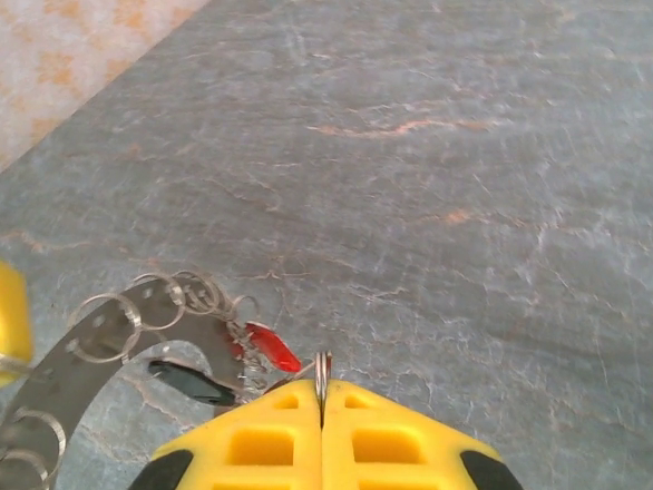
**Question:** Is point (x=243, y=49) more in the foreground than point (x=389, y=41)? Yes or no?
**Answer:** No.

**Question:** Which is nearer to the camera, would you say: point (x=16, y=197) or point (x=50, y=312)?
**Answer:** Point (x=50, y=312) is the nearer one.

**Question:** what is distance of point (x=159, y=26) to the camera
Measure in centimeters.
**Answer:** 69.9 cm from the camera.

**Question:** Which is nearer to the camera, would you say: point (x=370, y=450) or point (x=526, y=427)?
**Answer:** point (x=370, y=450)

